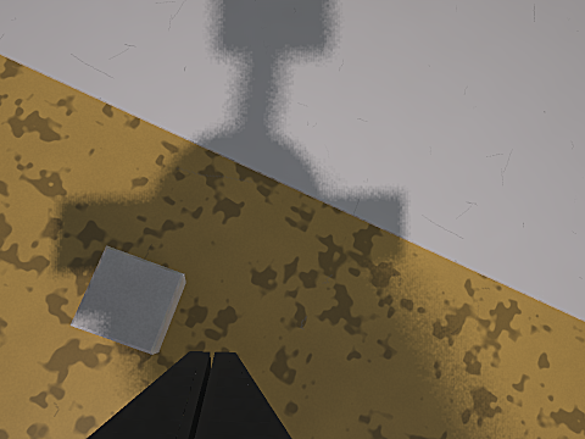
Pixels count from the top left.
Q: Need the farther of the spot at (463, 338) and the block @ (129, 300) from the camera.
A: The spot at (463, 338)
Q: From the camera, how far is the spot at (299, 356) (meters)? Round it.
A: 0.17 m
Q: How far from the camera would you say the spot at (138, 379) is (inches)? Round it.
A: 6 in
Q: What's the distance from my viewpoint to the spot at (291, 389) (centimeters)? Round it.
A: 17 cm
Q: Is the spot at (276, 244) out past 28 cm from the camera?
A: No
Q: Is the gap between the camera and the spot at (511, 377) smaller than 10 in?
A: Yes
